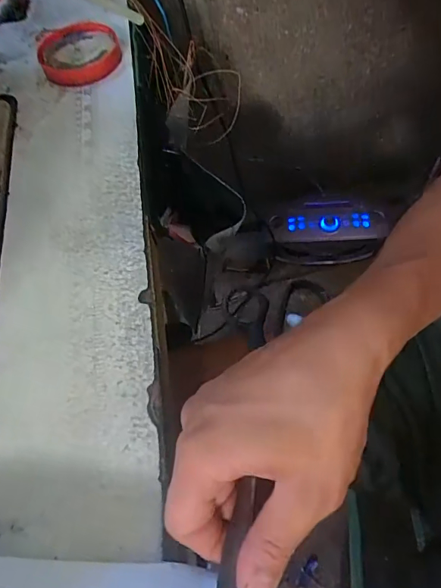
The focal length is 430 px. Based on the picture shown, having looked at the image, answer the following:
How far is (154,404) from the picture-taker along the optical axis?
0.913ft

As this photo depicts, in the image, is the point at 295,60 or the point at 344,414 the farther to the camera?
the point at 295,60

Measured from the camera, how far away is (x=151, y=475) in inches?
10.03

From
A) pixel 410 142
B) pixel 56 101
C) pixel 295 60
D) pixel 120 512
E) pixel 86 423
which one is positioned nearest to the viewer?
pixel 120 512

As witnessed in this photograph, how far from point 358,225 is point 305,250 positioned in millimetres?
140

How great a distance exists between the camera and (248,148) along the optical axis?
99.6 cm

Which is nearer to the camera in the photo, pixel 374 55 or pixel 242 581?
pixel 242 581

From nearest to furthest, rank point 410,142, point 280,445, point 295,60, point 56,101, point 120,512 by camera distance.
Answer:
point 280,445, point 120,512, point 56,101, point 295,60, point 410,142

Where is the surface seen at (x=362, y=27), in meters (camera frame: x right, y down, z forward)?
(0.272, -0.510, 0.817)

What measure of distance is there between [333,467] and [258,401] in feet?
0.136

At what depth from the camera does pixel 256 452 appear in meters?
0.184

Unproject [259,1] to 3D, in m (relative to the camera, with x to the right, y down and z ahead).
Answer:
(0.069, -0.515, 0.751)

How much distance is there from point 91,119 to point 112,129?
0.032 m

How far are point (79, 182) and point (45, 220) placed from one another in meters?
0.049

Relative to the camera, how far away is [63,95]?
450mm

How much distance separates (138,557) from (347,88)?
922 mm

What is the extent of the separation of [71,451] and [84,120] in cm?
31.8

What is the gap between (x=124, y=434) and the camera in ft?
0.880

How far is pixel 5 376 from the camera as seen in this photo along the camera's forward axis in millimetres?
296

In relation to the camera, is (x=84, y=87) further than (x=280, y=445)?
Yes

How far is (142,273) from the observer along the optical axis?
0.329 metres

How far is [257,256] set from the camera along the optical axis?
44.69 inches

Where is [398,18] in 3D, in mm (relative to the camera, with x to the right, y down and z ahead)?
(345, -532, 824)
